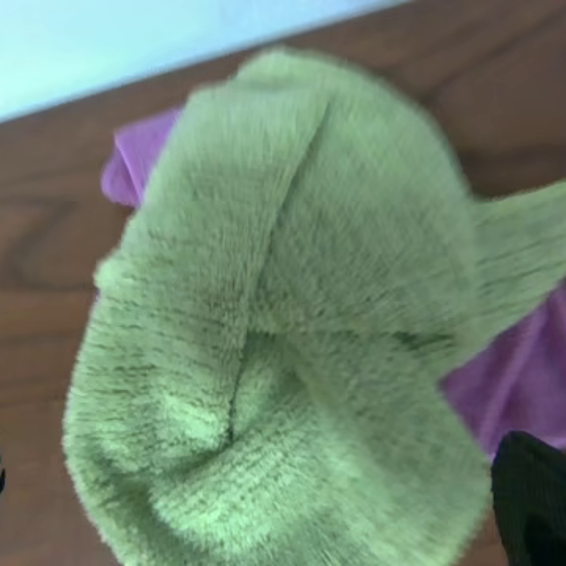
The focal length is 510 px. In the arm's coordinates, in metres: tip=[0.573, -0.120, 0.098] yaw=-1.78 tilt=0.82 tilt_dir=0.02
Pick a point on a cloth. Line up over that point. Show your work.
Cloth: at (315, 275)
Spot straight below the gripper: (292, 471)
Gap right in the picture ≈ 0.011 m
Gap up in the picture ≈ 0.055 m
Picture right, in the arm's axes = (cos(yaw), sin(yaw)) = (cos(-1.78), sin(-1.78)) = (-0.208, -0.978)
Picture up, in the arm's axes = (-sin(yaw), cos(yaw)) = (0.978, -0.208)
Move = gap right · picture right + gap up · picture up = 0.011 · (-0.208, -0.978) + 0.055 · (0.978, -0.208) = (0.052, -0.022) m
New position = tip + move = (0.573, -0.120) + (0.052, -0.022) = (0.625, -0.142) m
Length of the move = √(0.052² + (-0.022)²) = 0.056 m
Lined up before moving (within 0.02 m)? 0.056 ≥ 0.02, so no
